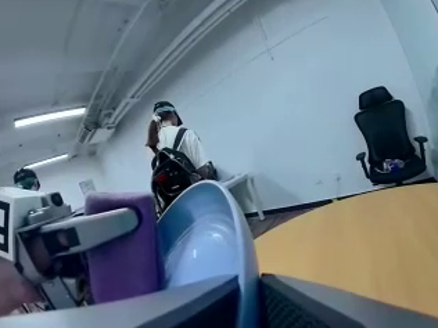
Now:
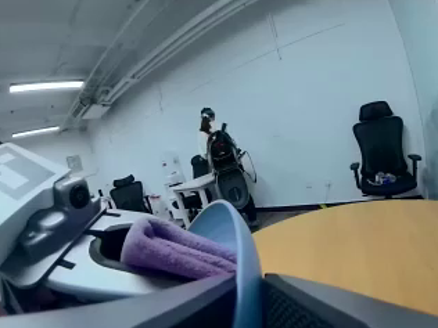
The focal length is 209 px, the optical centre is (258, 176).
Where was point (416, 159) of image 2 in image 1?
[422, 141]
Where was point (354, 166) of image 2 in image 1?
[360, 156]
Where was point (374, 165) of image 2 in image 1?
[381, 152]
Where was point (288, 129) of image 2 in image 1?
[290, 127]
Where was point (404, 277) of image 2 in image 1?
[407, 269]
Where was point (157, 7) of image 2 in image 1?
[145, 26]
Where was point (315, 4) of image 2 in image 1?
[299, 0]
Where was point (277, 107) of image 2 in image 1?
[276, 107]
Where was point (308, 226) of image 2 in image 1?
[312, 222]
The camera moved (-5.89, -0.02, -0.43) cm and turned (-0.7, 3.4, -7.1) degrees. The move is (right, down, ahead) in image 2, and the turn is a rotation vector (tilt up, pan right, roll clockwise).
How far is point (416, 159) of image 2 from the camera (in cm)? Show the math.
In image 1: (422, 141)
Lens distortion: too large to triangulate
Depth by eye ≈ 167.0 cm
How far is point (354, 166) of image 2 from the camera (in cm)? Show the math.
In image 1: (360, 156)
Lens distortion: too large to triangulate
Depth by eye ≈ 197.7 cm
